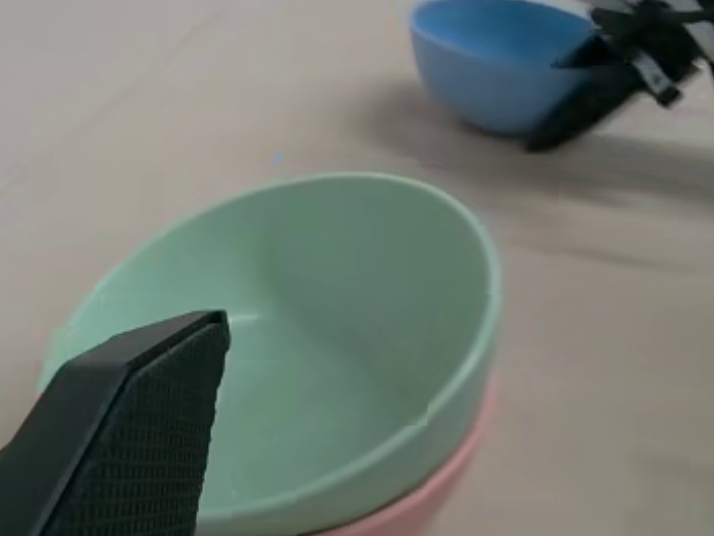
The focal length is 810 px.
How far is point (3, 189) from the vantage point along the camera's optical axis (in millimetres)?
441

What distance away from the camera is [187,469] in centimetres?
8.9

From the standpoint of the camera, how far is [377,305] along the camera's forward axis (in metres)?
0.276

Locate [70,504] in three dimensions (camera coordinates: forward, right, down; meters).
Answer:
(0.063, -0.022, 0.018)

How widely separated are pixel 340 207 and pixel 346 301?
0.107 feet

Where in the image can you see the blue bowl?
(494, 58)

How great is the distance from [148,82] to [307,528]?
0.440 metres

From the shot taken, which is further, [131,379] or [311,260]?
[311,260]

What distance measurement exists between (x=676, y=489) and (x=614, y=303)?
0.101 meters

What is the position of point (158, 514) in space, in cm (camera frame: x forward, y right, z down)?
(8.0, -1.9, 2.4)

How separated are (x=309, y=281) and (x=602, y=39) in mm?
232

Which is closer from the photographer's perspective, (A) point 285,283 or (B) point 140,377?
(B) point 140,377

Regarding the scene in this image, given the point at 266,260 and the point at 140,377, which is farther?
the point at 266,260

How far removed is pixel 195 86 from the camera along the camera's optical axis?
0.549 meters

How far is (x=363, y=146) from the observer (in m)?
0.464

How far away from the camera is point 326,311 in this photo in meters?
0.287

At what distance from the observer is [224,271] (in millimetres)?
290

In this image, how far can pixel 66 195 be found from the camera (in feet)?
1.424

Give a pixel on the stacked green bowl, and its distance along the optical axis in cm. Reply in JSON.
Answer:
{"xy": [295, 342], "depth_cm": 28.8}
